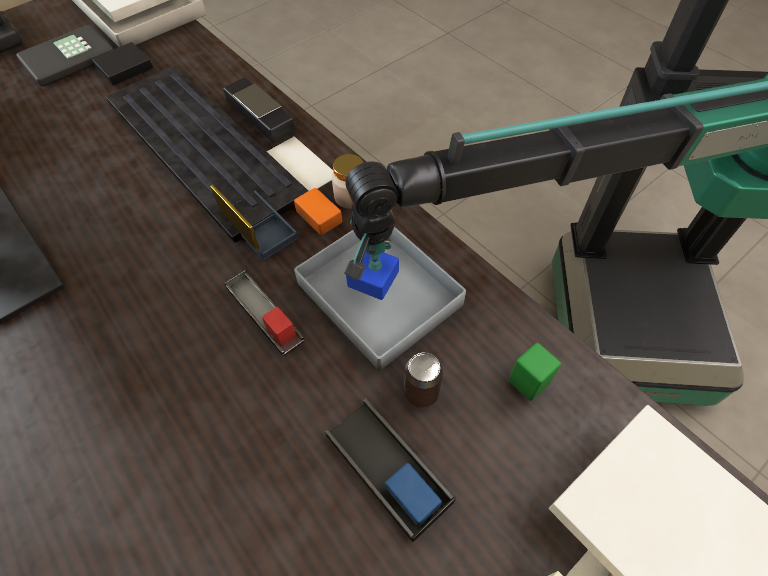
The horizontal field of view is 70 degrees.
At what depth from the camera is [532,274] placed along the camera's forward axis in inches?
79.78

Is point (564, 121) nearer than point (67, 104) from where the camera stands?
Yes

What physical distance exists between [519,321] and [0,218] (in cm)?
113.1

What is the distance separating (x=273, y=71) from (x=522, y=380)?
2.33 meters

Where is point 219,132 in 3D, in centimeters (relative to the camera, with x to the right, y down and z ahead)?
(-40.0, -37.8, 132.3)

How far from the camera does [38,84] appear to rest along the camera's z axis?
147.4 centimetres

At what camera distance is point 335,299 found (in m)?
1.07

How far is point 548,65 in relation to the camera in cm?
272.9

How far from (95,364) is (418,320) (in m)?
0.61

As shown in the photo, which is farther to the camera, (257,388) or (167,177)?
(167,177)

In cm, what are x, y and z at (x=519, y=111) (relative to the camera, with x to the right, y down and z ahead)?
(63.3, -82.4, 253.8)

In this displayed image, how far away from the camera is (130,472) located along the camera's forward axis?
897 millimetres

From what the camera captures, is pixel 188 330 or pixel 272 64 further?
pixel 272 64

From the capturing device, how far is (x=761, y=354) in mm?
1832

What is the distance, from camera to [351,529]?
0.84 meters

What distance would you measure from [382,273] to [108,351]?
0.54 metres

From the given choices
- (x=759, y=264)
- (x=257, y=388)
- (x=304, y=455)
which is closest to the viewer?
(x=304, y=455)

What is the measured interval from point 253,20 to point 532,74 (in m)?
1.54

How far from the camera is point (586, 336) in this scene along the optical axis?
1.63 metres

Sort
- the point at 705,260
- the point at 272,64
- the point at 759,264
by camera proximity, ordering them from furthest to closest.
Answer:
the point at 272,64
the point at 759,264
the point at 705,260

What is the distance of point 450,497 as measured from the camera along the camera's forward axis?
2.770ft

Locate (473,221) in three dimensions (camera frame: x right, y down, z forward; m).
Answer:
(0.358, -0.266, 2.173)

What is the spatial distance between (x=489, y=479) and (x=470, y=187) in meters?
0.47
